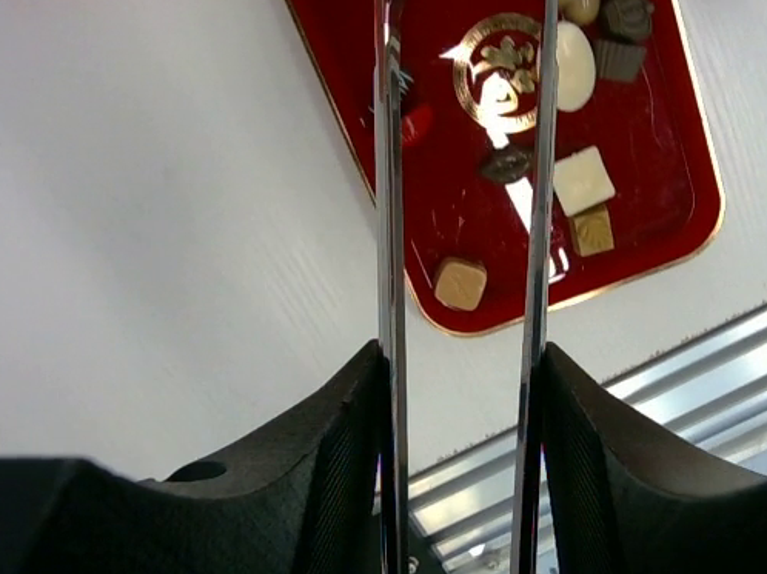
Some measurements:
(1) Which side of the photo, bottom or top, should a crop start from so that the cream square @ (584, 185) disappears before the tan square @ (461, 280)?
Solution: top
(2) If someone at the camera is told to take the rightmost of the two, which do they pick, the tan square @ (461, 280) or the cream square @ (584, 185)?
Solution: the cream square
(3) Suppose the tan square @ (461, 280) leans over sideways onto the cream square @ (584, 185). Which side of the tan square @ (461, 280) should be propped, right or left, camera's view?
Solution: right
